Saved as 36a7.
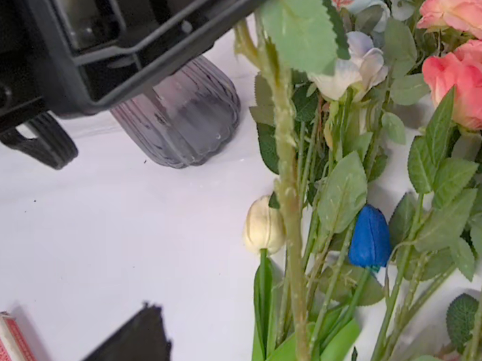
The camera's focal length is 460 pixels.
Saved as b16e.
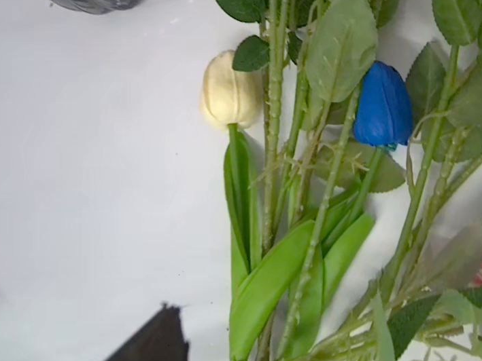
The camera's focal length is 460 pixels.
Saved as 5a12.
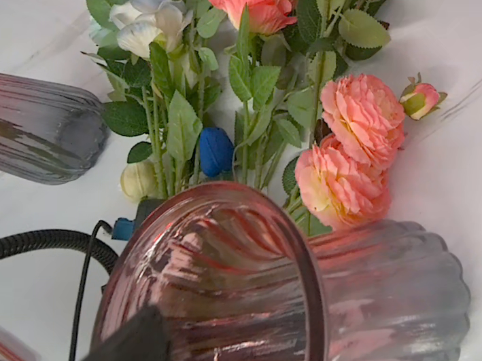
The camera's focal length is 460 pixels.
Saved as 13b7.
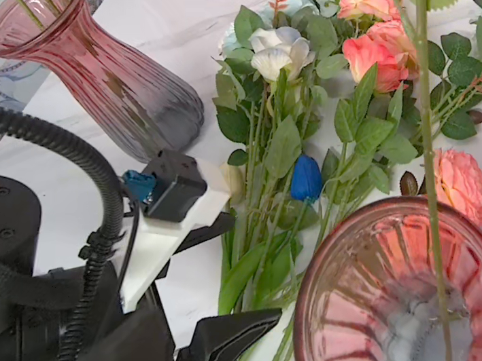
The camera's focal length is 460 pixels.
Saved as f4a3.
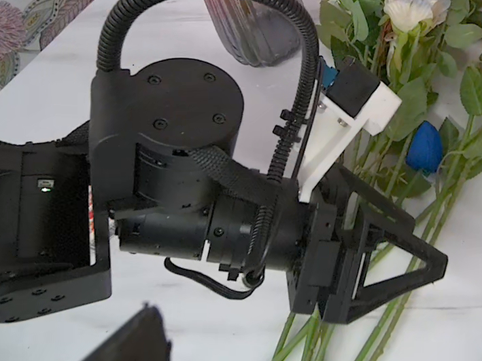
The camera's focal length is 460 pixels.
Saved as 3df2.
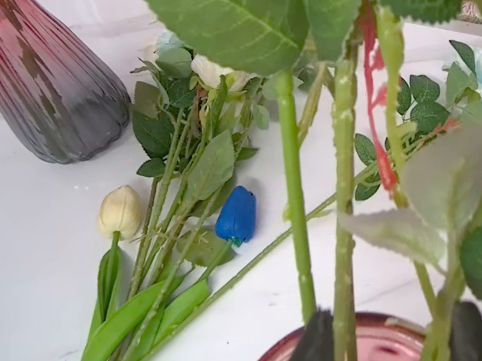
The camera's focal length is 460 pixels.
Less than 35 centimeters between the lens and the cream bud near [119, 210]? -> no
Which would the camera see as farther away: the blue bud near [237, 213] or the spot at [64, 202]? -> the spot at [64, 202]
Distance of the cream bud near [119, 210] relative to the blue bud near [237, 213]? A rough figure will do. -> 11 centimeters
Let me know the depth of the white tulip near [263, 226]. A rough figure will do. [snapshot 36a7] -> 40 centimeters
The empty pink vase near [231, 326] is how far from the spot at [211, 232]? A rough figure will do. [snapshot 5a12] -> 4 centimeters
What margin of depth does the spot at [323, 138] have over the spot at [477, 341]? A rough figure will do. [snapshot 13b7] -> 31 centimeters
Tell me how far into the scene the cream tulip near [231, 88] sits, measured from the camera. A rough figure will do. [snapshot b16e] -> 27 centimeters
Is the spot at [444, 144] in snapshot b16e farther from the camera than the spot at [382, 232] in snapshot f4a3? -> no
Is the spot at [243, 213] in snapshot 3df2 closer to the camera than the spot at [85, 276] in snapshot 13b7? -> no
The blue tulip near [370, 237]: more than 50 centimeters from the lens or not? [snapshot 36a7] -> no
